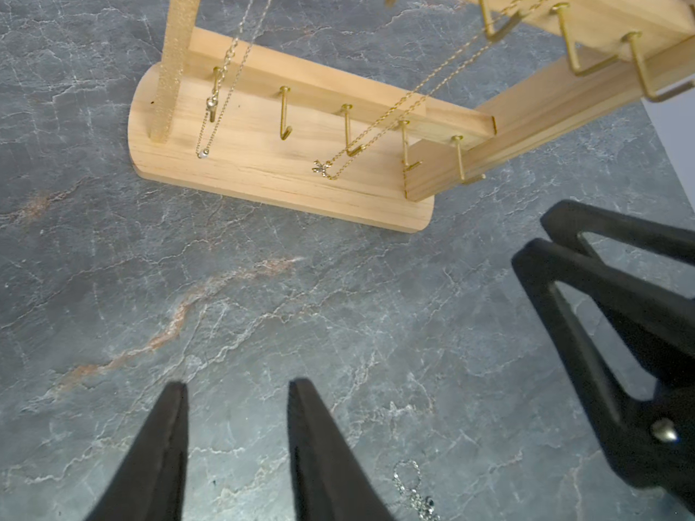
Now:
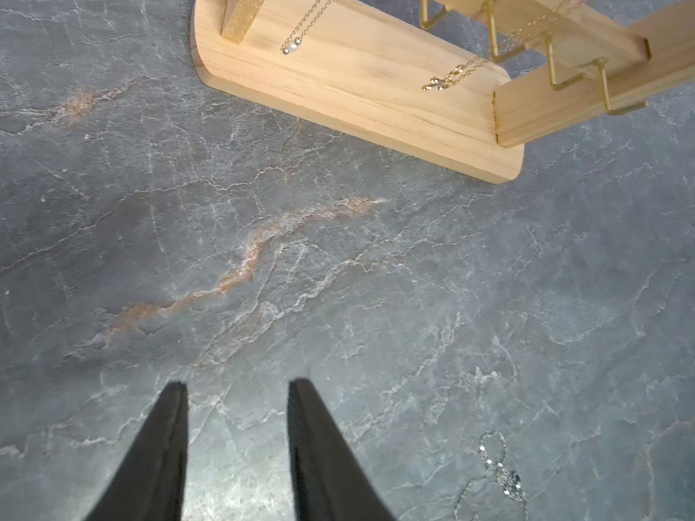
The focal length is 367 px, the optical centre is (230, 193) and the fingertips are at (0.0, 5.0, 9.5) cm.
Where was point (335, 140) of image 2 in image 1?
[255, 210]
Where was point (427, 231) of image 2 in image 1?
[342, 282]
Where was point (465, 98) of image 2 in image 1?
[374, 161]
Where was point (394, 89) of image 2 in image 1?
[305, 162]
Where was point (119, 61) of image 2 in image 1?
[69, 167]
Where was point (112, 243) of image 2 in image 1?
[60, 316]
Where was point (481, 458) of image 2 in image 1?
[395, 485]
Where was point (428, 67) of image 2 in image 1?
[338, 138]
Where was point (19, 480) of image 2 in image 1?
out of view
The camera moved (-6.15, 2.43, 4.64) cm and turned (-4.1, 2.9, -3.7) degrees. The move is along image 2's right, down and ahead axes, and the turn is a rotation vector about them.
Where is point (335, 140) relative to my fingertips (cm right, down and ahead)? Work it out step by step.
Same point in image 1: (255, 210)
Lens distortion: small
With the camera's turn undone = (255, 210) rotated by (4.1, -2.9, 3.7) degrees = (236, 185)
Disparity in x = 236 - 335 = -99 px
Pixels from centre = 236 - 230 = 6 px
Depth = (focal length * move right - pixels from centre * move ahead) / disparity = (367 * (-6.15) - 6 * 4.64) / (-99) = (-2257.05 - 27.84) / (-99) = -2284.89 / (-99) = 23.1 cm
Right of the camera ~ 6.6 cm
Down from the camera ~ -3.1 cm
Offset = (right, down, depth) - fingertips = (6.6, -3.1, 23.1) - (0.0, 5.0, 9.5) = (6.6, -8.1, 13.6) cm
If I closed now, would that point be between the fingertips? no
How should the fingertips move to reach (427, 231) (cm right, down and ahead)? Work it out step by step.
Same point in image 1: (342, 282)
Lens distortion: small
With the camera's turn undone = (342, 282) rotated by (4.1, -2.9, 3.7) degrees = (316, 260)
Disparity in x = 316 - 427 = -111 px
Pixels from centre = 316 - 230 = 86 px
Depth = (focal length * move right - pixels from centre * move ahead) / disparity = (367 * (-6.15) - 86 * 4.64) / (-111) = (-2257.05 - 399.04) / (-111) = -2656.09 / (-111) = 23.9 cm
Right of the camera ~ 12.8 cm
Down from the camera ~ 2.3 cm
Offset = (right, down, depth) - fingertips = (12.8, 2.3, 23.9) - (0.0, 5.0, 9.5) = (12.8, -2.7, 14.4) cm
If I closed now, would that point be between the fingertips? no
